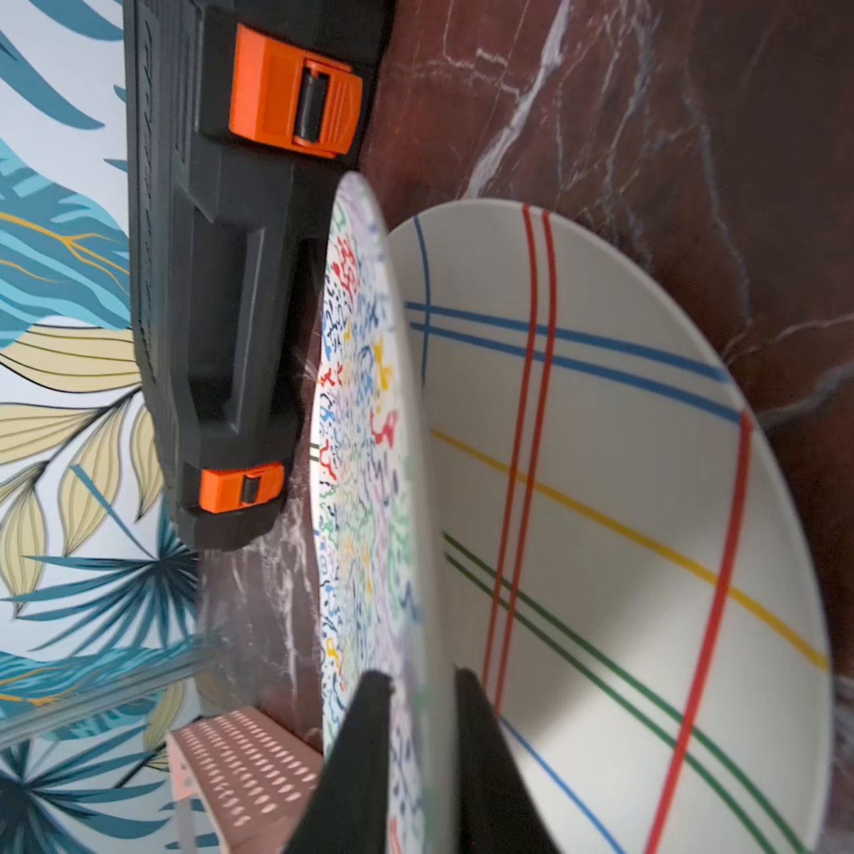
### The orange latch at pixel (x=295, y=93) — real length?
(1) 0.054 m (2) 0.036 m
1

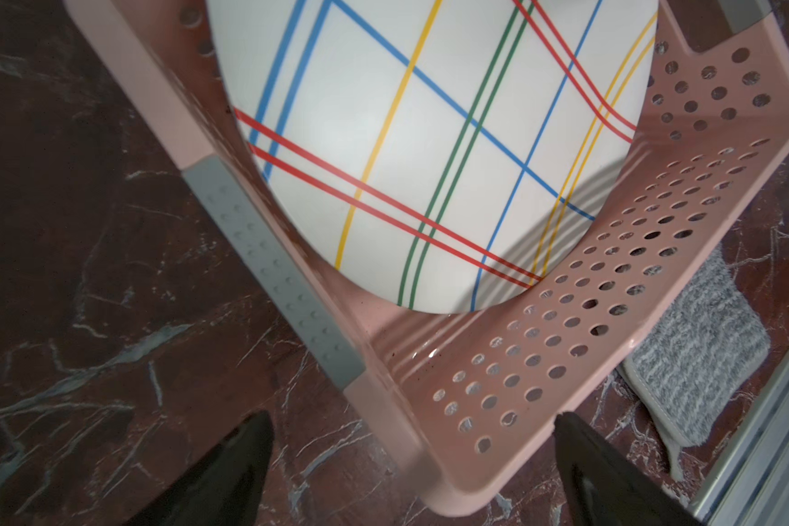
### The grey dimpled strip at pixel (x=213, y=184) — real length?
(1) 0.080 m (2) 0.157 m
1

